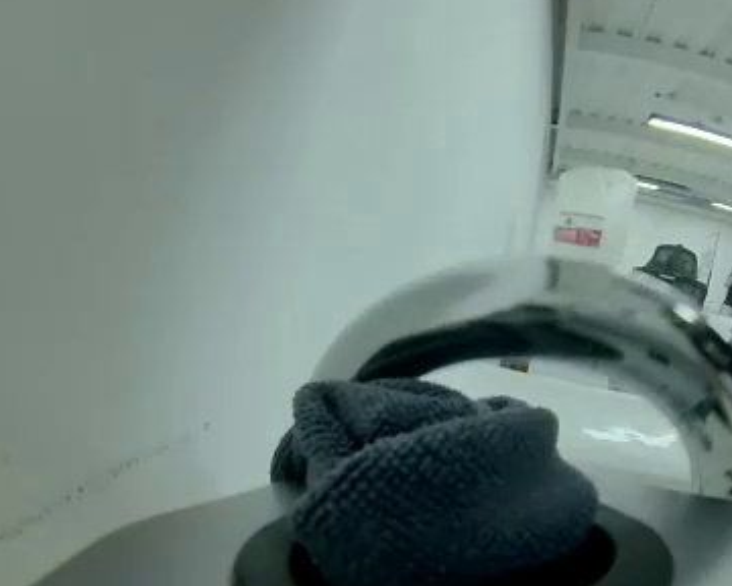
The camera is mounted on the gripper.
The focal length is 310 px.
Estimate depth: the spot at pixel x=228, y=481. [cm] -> about 14.3 centimetres
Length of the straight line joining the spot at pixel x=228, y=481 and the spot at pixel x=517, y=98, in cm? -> about 98.0 centimetres
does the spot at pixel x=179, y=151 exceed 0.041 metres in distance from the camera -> yep
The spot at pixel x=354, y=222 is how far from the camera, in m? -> about 0.200 metres
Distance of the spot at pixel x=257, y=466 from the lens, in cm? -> about 16.0 centimetres
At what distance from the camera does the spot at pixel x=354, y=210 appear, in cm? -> about 19.7 centimetres
